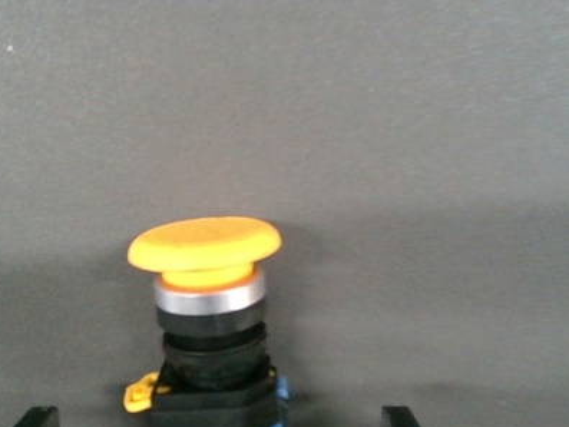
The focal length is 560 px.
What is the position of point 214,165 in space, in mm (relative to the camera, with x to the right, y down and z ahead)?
(-21, -14, 160)

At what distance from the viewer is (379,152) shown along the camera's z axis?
0.16 meters

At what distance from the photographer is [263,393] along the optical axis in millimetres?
150

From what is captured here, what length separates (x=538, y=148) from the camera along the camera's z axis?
0.16 meters

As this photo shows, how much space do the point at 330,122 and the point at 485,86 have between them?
4.4 cm

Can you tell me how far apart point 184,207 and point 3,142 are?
0.183 ft

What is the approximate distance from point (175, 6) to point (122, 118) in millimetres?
34

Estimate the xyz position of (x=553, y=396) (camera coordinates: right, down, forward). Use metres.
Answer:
(0.083, 0.056, 0.174)

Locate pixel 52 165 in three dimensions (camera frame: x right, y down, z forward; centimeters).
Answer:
(-6.8, -1.4, 15.8)

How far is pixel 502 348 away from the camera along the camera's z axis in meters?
0.17

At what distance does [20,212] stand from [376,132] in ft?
0.35

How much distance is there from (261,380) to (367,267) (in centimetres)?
4.6

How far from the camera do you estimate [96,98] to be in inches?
6.14

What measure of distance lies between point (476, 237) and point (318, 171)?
50 millimetres

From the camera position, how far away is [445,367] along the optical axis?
171 mm

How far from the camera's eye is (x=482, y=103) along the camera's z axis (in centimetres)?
16.1

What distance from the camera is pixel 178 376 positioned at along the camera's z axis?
0.494 ft

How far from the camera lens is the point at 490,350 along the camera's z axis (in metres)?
0.17
